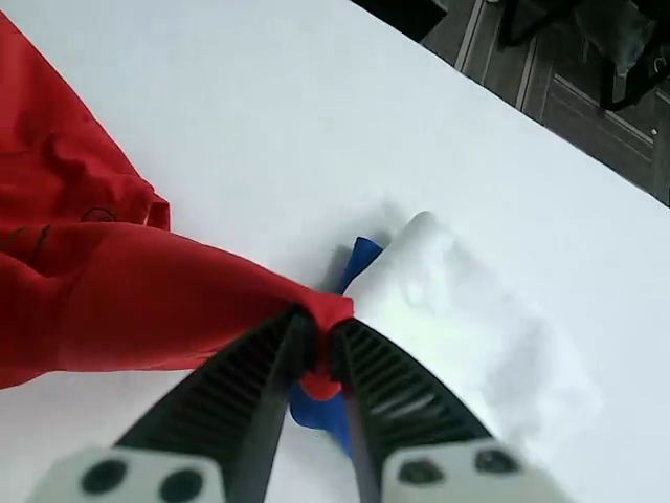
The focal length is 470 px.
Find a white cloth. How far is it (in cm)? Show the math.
Pixel: (426, 293)
Opposite edges: (381, 254), (574, 431)
Apparent size = sqrt((574 - 381)^2 + (431 - 254)^2) = 262 px
Actual size: about 16.1 cm
Distance from the camera = focal length * actual size / apparent size = 470 * 16.1 / 262 = 28.9 cm
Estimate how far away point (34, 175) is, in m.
0.248
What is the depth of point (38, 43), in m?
0.286
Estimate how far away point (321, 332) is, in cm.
13.1
